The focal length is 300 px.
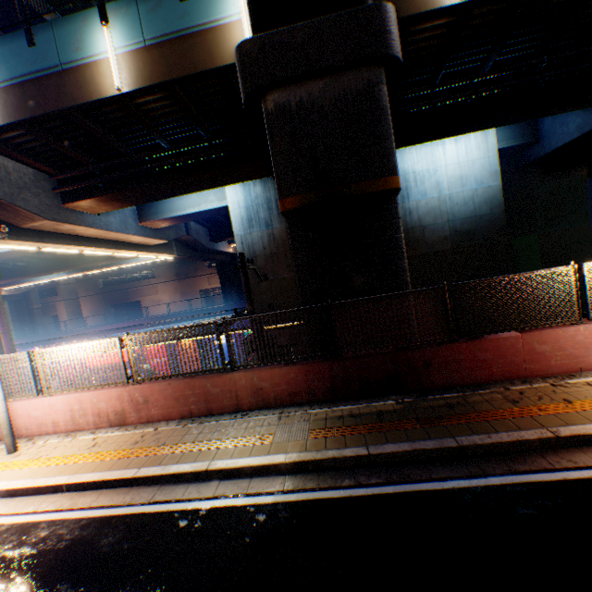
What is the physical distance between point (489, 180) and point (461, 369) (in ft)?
47.3

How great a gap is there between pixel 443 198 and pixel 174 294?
47758mm

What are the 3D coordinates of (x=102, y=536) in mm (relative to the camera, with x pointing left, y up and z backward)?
(2777, -3453, -4242)

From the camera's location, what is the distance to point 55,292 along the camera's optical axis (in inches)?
2211

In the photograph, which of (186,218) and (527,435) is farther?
(186,218)

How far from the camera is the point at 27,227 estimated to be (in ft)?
41.8

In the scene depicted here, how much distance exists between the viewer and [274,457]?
16.6 ft

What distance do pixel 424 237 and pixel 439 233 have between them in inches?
34.1

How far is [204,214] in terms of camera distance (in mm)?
18984

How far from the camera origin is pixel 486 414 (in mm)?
5238

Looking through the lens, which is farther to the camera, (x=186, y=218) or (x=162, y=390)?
(x=186, y=218)

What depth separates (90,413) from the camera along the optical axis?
293 inches

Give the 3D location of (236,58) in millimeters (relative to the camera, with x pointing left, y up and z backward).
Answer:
(1617, 6431, -8023)

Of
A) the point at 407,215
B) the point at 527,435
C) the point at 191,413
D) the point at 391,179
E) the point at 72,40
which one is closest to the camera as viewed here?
the point at 527,435

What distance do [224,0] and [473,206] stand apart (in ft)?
48.2

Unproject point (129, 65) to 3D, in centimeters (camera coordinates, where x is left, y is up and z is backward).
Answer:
(502, 694, -891)

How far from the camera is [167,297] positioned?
53.4 m

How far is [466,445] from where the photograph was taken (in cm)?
455

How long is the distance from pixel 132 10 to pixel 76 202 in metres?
7.89

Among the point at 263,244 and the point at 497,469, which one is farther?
the point at 263,244

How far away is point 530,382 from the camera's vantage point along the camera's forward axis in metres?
6.08

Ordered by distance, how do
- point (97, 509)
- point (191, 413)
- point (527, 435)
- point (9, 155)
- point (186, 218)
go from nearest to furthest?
point (527, 435) → point (97, 509) → point (191, 413) → point (9, 155) → point (186, 218)

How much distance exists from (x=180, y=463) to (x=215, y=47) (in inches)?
423
